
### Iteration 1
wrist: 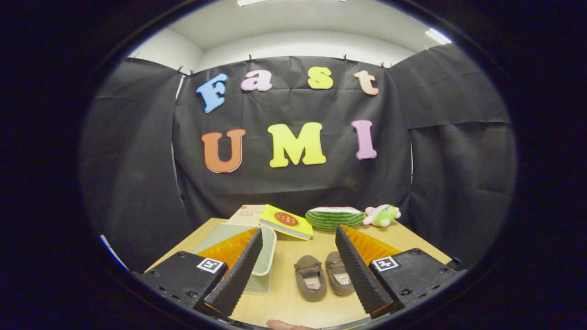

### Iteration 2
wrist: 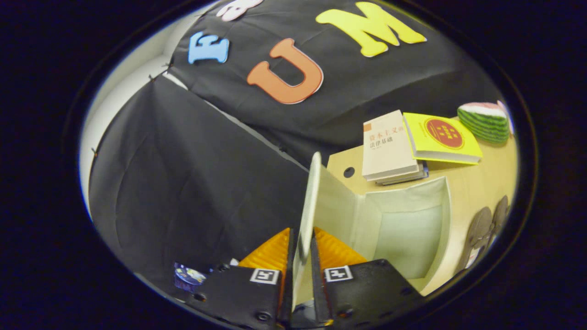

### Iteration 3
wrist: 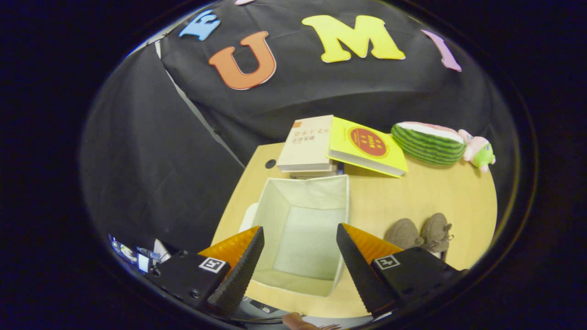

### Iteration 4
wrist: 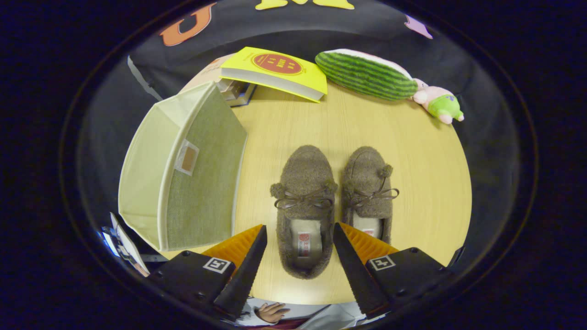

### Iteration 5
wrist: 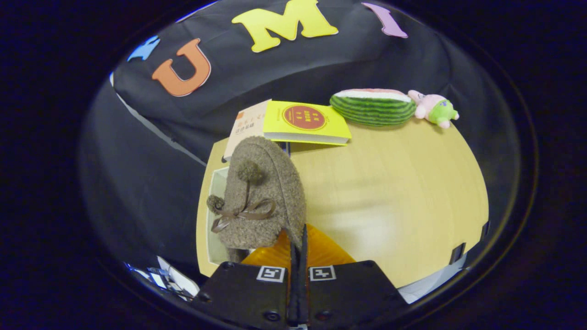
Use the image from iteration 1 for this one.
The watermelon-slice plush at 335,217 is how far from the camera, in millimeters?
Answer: Roughly 629 millimetres.
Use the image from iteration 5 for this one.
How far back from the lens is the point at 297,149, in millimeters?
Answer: 512 millimetres.
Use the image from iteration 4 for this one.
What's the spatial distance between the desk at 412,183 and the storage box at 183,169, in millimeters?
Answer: I'd say 401 millimetres.
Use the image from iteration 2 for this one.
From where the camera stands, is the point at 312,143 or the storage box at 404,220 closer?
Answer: I'd say the storage box at 404,220.
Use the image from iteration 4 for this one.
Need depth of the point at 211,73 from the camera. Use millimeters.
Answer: Its depth is about 288 millimetres.
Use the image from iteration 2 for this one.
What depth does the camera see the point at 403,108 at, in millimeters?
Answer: Maybe 450 millimetres.
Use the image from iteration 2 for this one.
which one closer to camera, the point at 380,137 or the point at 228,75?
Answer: That would be the point at 380,137.
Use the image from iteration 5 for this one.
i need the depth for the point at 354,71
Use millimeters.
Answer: The camera is 474 millimetres from the point at 354,71.
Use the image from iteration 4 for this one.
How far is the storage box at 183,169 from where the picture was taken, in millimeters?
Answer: I'd estimate 130 millimetres.
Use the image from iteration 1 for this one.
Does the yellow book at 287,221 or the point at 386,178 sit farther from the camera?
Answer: the point at 386,178
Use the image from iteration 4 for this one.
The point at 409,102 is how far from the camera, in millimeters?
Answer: 357 millimetres or so.
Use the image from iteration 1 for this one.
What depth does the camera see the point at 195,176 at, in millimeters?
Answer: Estimated at 890 millimetres.
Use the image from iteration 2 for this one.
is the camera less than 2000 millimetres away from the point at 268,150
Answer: yes
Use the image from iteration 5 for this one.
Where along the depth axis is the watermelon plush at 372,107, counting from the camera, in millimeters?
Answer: It's roughly 362 millimetres from the lens.
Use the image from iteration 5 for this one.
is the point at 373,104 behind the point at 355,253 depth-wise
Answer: yes
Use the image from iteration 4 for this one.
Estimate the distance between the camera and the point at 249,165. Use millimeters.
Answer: Approximately 290 millimetres.
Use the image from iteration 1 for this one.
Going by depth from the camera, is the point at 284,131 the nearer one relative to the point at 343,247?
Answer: no
